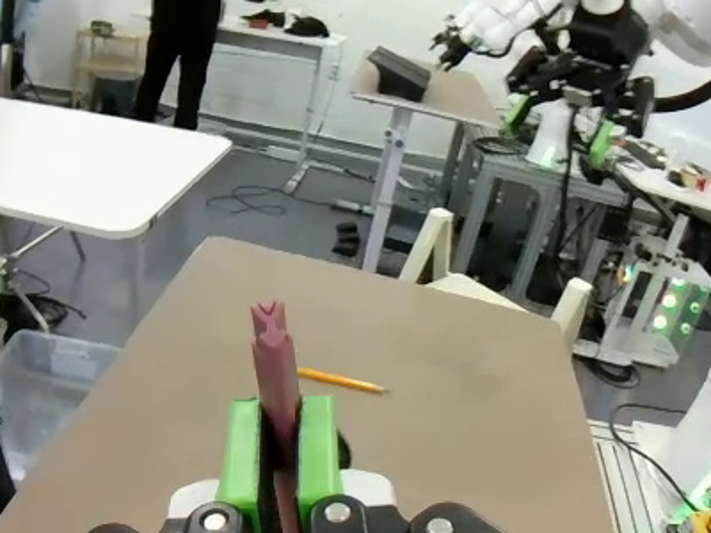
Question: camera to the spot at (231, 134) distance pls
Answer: 417.6cm

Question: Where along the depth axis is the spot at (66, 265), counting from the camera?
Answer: 243.8cm

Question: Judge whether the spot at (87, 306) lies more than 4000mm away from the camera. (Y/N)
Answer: N

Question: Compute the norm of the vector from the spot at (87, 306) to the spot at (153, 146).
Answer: 110.7cm

